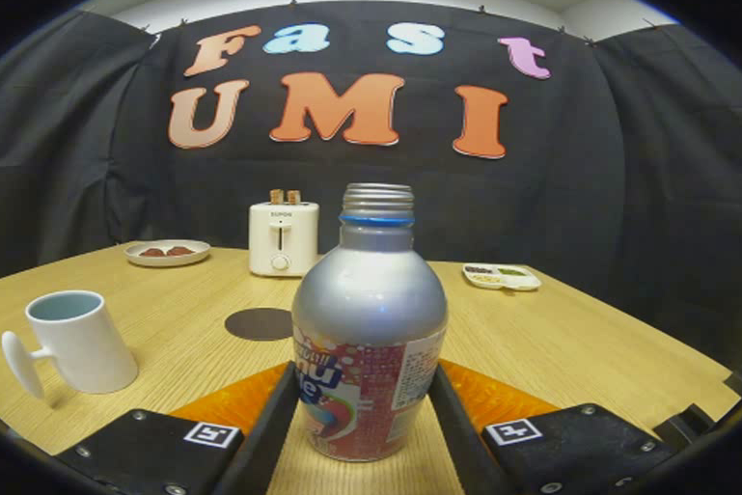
The bottle seen at [370, 330] — depth?
[1] 6.6 centimeters [2] 17.2 centimeters [3] 10.6 centimeters [4] 4.1 centimeters
Answer:
[3] 10.6 centimeters
Tell me if the bottle seen at [370, 330] would slide into a 10 centimeters opening without touching the sides.
[1] Yes [2] No
Answer:
[1] Yes
At what distance from the camera does the counter seen at [577, 349] appear?
[1] 30.1 centimeters [2] 21.4 centimeters [3] 42.3 centimeters
Answer:
[1] 30.1 centimeters
